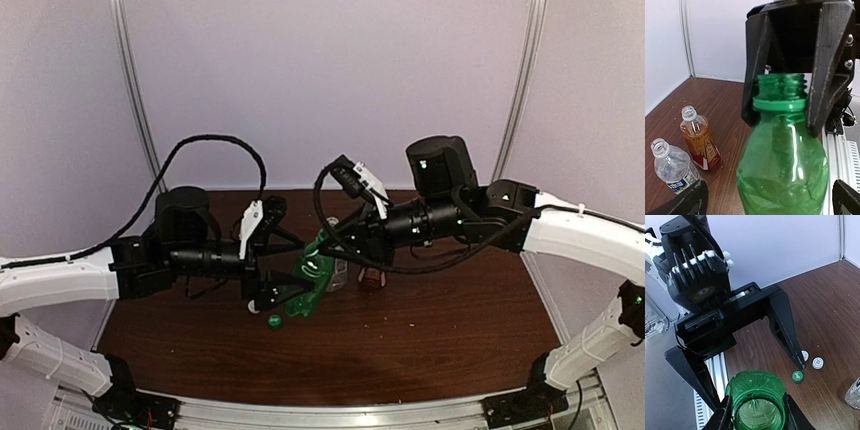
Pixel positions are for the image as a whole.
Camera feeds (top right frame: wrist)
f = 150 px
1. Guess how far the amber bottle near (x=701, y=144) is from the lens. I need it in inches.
12.3
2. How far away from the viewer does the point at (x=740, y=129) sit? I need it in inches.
19.5
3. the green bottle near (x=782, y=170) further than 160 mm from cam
nope
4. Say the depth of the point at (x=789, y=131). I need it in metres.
0.070
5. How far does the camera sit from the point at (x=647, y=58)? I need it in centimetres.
53.1
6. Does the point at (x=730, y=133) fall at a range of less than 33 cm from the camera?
nope
